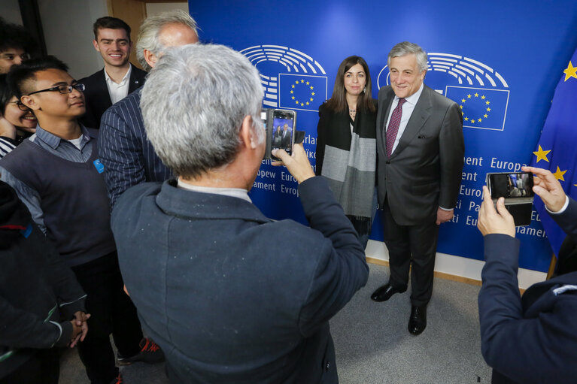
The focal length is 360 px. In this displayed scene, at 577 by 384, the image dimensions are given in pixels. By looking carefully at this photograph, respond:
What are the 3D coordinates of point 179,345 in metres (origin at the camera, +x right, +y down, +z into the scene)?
(-0.25, 0.35, 0.80)

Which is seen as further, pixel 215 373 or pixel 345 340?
pixel 345 340

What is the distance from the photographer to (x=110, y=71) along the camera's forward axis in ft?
9.06

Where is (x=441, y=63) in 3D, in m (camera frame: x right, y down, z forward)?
(1.14, -0.96, 2.64)

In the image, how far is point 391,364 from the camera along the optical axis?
7.43 feet

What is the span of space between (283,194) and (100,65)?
2.76m

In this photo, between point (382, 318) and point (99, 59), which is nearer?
point (382, 318)

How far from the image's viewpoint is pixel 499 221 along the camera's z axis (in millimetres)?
1107

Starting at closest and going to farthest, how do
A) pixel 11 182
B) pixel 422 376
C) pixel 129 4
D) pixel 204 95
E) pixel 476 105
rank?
pixel 204 95, pixel 11 182, pixel 422 376, pixel 476 105, pixel 129 4

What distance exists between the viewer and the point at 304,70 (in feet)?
10.4

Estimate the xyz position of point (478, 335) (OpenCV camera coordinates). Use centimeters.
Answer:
(132, 100, 248)

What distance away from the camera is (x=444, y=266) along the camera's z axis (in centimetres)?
315

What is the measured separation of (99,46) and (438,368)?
3328mm

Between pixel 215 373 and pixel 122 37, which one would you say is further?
pixel 122 37

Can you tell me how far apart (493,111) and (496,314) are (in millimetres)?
2123

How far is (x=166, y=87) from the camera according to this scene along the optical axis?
72 cm

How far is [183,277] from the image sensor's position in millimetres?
724

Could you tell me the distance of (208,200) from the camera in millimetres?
741

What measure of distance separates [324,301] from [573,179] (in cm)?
236

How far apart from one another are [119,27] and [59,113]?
136 centimetres

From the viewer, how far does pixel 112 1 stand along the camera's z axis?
3889 mm

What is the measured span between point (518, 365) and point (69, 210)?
6.07 feet

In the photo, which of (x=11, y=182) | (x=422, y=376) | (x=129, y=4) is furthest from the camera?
(x=129, y=4)
